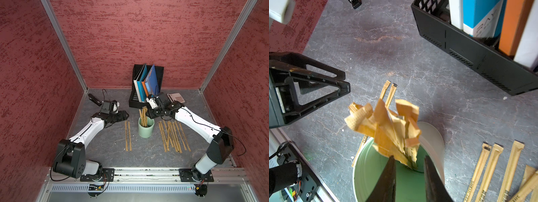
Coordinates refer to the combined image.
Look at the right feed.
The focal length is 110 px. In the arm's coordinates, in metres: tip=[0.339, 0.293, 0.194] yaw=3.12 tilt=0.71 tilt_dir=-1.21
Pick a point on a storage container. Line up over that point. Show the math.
Storage container: pixel (373, 175)
Spot straight below the gripper: (434, 137)
Gap right in the picture ≈ -0.079 m
Gap up in the picture ≈ -0.041 m
Picture right, in the arm's axes = (cos(yaw), sin(yaw)) = (cos(3.12), sin(3.12)) = (-1.000, 0.022)
Picture up, in the arm's axes = (-sin(yaw), cos(yaw)) = (-0.022, -1.000)
Move = gap right × picture right + gap up × picture up = -0.079 × (-1.000, 0.022) + (-0.041) × (-0.022, -1.000) = (0.080, 0.039) m
New position = tip + move = (0.339, 0.293) + (0.080, 0.039) = (0.419, 0.332) m
Distance to move = √(0.080² + 0.039²) = 0.089 m
Lined up before the move (within 0.02 m)? 0.089 ≥ 0.02, so no
